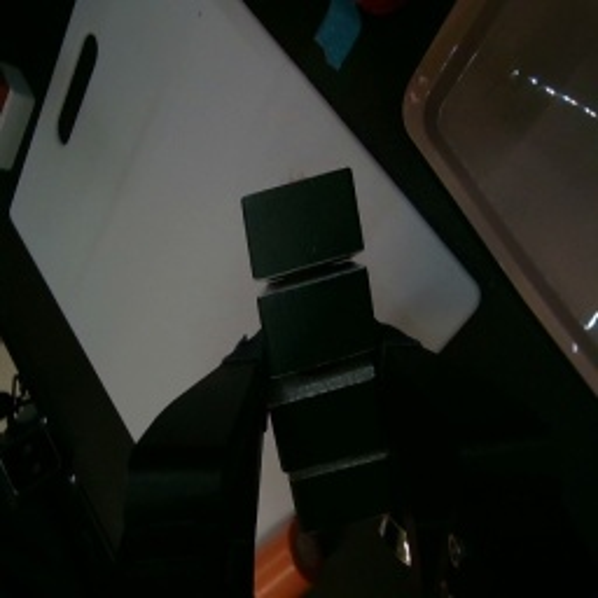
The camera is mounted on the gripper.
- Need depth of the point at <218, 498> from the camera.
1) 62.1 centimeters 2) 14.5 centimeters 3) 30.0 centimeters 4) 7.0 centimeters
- 4)
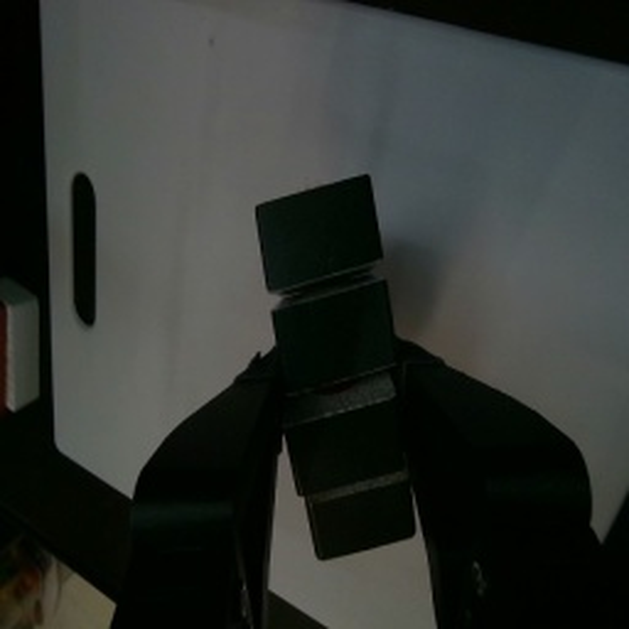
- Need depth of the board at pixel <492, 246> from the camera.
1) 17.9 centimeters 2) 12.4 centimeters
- 1)
